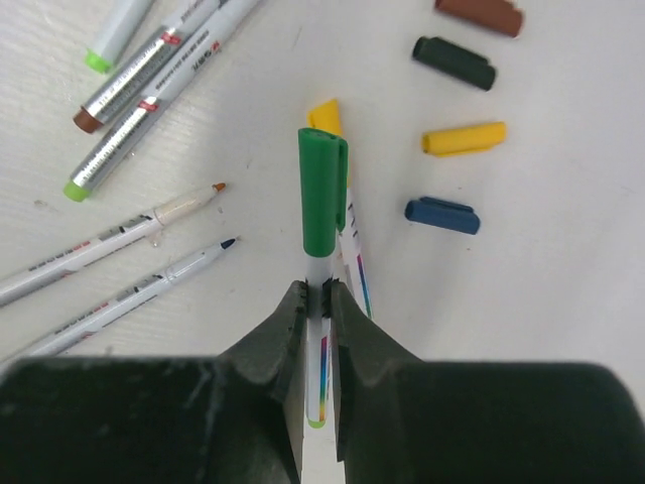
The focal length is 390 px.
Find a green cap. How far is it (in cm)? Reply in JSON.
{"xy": [324, 150], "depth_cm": 11.0}
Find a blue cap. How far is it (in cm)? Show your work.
Location: (428, 211)
Edge pixels: (406, 205), (480, 222)
Span in the image = sqrt((480 - 406)^2 + (222 - 205)^2) = 76 px
Physical span: about 4.2 cm
Distance = focal length * physical span / span in the image = 390 * 4.2 / 76 = 21.6 cm
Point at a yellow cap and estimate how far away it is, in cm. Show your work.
Location: (469, 140)
Edge pixels: (422, 146), (505, 134)
Span in the image = sqrt((505 - 422)^2 + (146 - 134)^2) = 84 px
Physical span: about 4.3 cm
Distance = focal length * physical span / span in the image = 390 * 4.3 / 84 = 20.0 cm
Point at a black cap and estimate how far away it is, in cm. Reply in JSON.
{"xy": [439, 54], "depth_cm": 17.8}
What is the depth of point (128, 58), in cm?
15.7
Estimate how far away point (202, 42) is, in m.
0.156
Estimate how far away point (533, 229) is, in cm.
23.5
